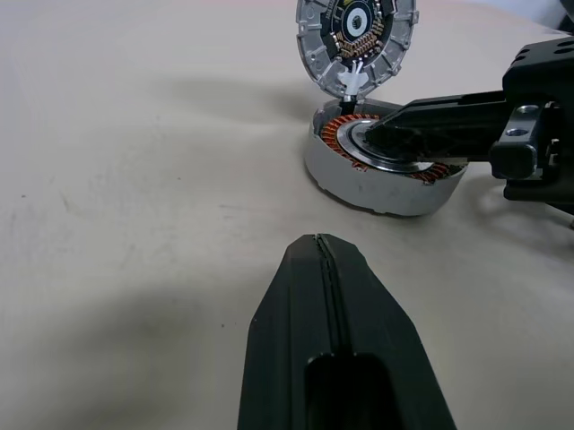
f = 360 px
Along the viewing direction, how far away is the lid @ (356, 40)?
0.222 m

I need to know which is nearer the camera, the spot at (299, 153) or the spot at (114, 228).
The spot at (114, 228)

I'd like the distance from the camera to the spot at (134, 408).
0.106 m

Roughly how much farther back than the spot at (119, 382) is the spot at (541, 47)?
0.033 m

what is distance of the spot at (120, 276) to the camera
0.140 m

